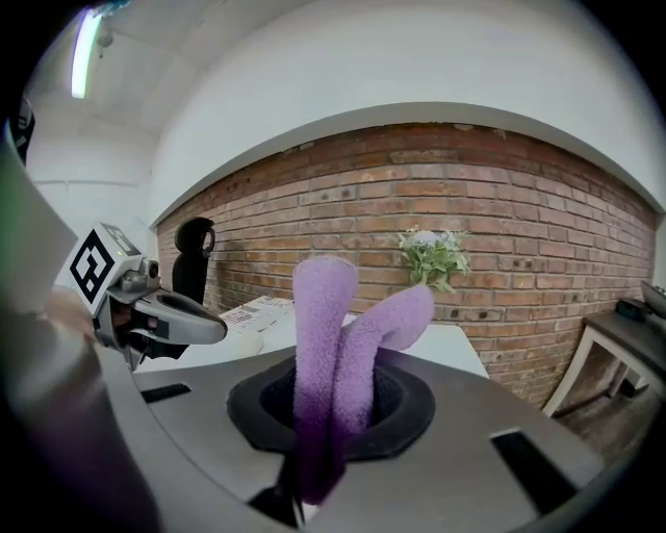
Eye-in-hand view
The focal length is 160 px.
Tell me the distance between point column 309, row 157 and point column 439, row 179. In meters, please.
0.502

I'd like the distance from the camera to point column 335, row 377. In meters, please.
0.066

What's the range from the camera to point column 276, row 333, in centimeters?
44.6

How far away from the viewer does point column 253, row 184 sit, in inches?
27.7

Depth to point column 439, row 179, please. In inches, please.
16.5

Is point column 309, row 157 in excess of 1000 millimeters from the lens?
no

